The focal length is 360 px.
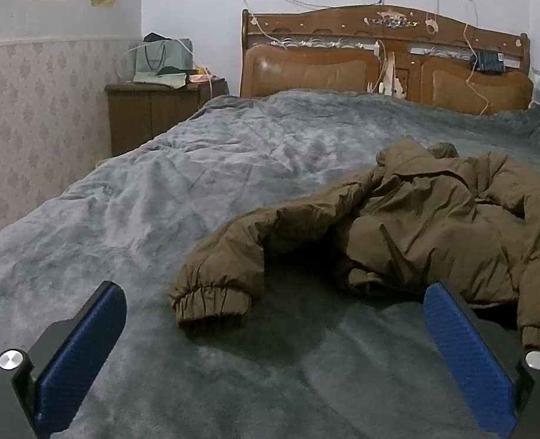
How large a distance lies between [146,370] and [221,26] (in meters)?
2.16

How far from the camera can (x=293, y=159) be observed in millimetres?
974

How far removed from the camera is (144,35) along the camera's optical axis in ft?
6.88

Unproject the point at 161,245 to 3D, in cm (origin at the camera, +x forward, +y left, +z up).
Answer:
(52.2, 16.0, -4.0)

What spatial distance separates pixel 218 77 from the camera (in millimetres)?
2134

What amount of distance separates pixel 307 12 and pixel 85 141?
147.0 centimetres

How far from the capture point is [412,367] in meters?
0.33

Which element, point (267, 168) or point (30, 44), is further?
point (30, 44)

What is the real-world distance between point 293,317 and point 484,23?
7.319 feet

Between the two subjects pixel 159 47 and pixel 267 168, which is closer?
pixel 267 168

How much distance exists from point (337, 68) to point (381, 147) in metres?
0.94

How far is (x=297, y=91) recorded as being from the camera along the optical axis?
5.569 feet

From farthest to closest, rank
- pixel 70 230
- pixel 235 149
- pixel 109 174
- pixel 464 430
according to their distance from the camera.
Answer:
pixel 235 149
pixel 109 174
pixel 70 230
pixel 464 430

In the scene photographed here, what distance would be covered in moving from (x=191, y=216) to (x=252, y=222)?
0.28m

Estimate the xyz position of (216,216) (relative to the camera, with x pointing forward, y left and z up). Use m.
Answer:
(0.622, 0.092, 0.004)

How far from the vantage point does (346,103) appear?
1554 millimetres

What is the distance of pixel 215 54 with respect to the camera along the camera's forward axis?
207.8 centimetres

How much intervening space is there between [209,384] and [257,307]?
0.420 ft

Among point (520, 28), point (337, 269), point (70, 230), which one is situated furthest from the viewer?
point (520, 28)

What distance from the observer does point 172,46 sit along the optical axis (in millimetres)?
1989

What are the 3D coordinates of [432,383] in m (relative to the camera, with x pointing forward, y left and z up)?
(0.310, -0.159, -0.167)

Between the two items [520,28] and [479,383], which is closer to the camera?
[479,383]

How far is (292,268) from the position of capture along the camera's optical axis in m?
0.49
